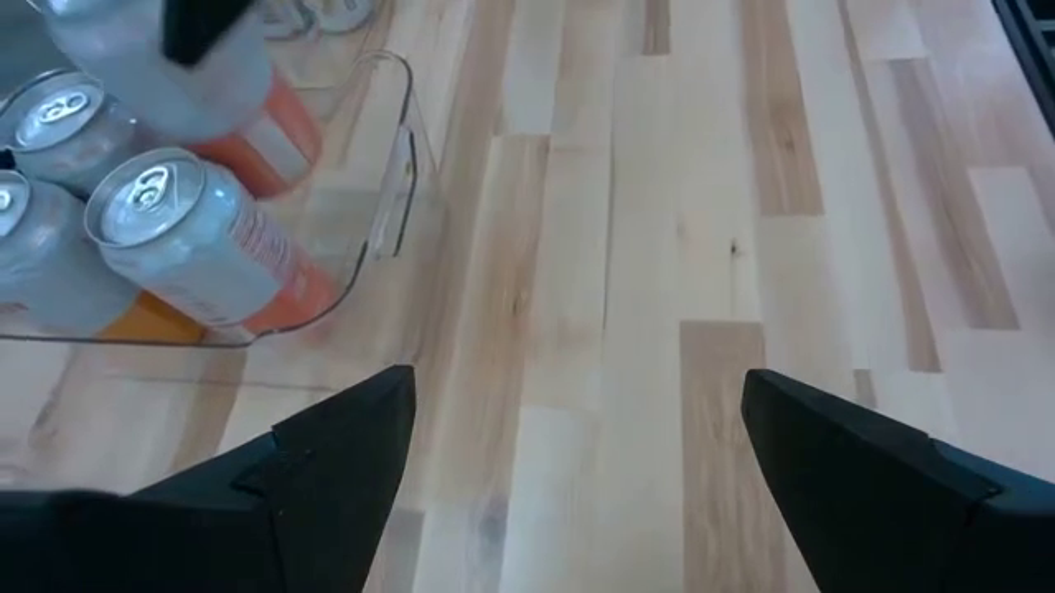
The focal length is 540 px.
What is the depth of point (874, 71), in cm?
39.5
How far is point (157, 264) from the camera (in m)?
0.228
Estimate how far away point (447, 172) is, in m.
0.394
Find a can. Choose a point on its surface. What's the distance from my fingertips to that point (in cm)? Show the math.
Where the fingertips would meet: pixel (581, 396), depth ≈ 11.0 cm
Can: pixel (188, 239), depth ≈ 23.2 cm
Forward = object depth − fingertip depth = 23.2 − 11.0 = 12.2 cm
Right of the fingertips ≈ -16.1 cm
Down from the fingertips ≈ -4.7 cm
Total distance = √(forward² + right² + down²) = √(12.2² + (-16.1)² + (-4.7)²) = 20.7 cm
